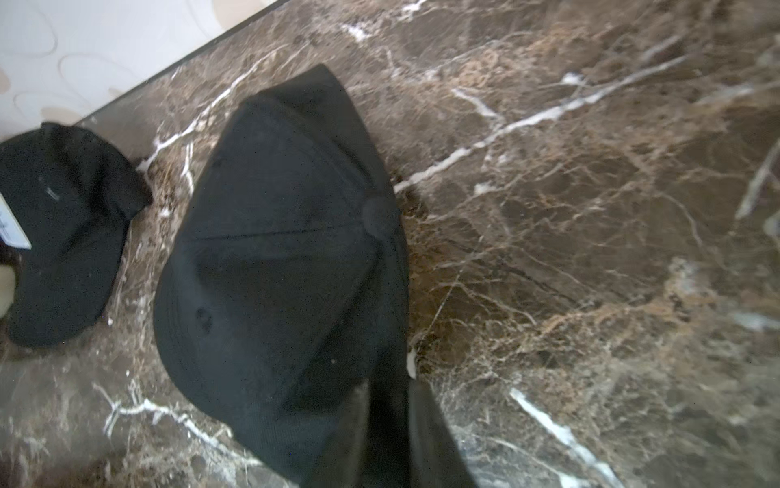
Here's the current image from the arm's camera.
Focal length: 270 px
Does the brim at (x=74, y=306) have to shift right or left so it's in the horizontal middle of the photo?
right

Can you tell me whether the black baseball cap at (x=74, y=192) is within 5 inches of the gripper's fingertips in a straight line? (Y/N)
N

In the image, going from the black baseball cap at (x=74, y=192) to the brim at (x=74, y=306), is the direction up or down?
down

